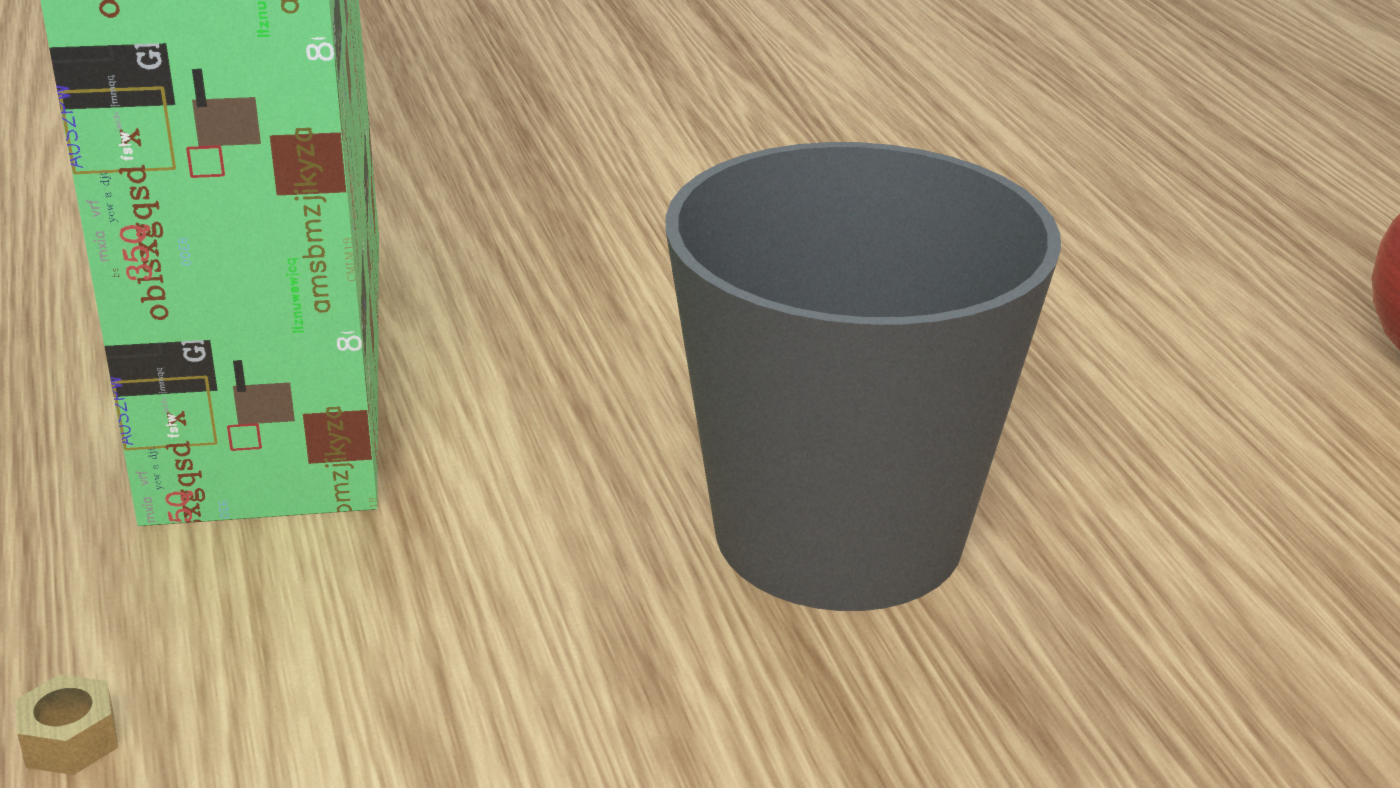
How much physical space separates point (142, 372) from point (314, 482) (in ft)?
0.170

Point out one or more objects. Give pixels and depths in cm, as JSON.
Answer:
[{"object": "nut", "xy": [58, 711], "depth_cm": 39.9}]

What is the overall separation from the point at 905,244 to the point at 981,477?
6.7 cm

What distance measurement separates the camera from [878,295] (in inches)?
18.46

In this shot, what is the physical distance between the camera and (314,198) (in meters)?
0.420

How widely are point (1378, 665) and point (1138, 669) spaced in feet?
0.188

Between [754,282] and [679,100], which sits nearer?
[754,282]

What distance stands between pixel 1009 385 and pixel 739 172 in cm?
8.7

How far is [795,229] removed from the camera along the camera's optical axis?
461 mm

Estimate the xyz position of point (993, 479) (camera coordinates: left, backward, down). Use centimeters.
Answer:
(-7.9, -48.7, 2.3)

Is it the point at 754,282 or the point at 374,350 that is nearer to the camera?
the point at 754,282

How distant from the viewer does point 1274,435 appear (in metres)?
0.508

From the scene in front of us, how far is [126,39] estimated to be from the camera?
39.4 centimetres

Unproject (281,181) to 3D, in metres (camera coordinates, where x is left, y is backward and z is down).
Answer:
(0.096, -0.417, -0.049)

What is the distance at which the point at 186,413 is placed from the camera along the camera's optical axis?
44.6 cm

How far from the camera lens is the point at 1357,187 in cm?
64.4

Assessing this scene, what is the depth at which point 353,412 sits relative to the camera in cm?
45.3

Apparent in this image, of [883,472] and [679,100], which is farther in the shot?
[679,100]
